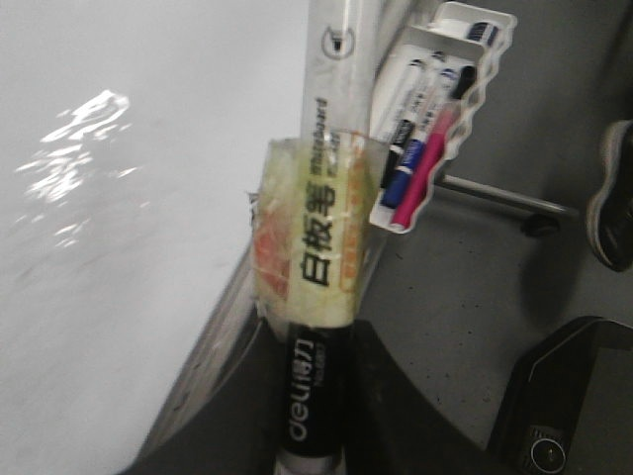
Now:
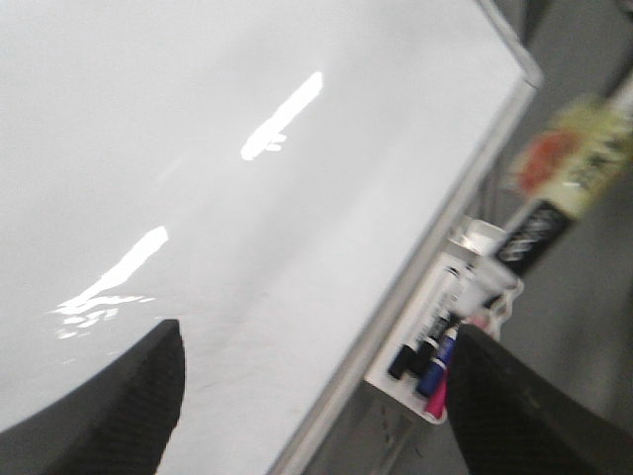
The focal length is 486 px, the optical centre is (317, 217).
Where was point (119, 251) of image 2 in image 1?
out of view
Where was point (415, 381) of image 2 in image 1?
[381, 195]
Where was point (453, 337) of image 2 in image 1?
[420, 139]
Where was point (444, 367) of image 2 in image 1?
[410, 173]
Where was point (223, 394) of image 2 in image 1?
[122, 262]
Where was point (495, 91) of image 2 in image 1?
out of view
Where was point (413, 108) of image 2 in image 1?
out of view
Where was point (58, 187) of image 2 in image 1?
out of view
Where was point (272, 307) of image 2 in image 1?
[164, 140]
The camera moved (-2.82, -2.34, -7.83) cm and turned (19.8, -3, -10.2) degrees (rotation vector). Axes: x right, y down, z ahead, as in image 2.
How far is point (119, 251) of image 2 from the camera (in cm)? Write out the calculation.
In image 1: out of view, so can't triangulate
Estimated depth ≈ 25.7 cm
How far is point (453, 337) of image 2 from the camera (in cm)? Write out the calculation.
In image 1: (420, 139)
Lens distortion: small
With the camera's turn undone = (420, 139) rotated by (-19.8, 3, 10.2) degrees = (446, 330)
Disparity in x = 446 − 453 = -7 px, too small to triangulate
Estimated depth ≈ 50.4 cm
